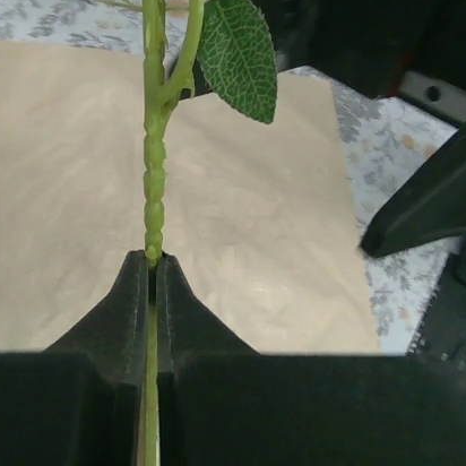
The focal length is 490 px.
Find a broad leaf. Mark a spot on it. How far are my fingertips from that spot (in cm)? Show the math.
Where the fingertips would meet: pixel (155, 261), depth ~ 14.9 cm
Broad leaf: pixel (235, 53), depth ~ 11.4 cm
Ahead = object depth - fingertip depth = 11.4 - 14.9 = -3.5 cm
Right of the fingertips ~ 1.9 cm
Down from the fingertips ~ -5.3 cm
Total distance = sqrt(ahead**2 + right**2 + down**2) = sqrt((-3.5)**2 + 1.9**2 + (-5.3)**2) = 6.6 cm
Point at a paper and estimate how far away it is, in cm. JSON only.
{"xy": [2, 225], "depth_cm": 49.3}
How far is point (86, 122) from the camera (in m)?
0.56
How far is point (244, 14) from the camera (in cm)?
11.3
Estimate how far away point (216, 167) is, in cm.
57.4
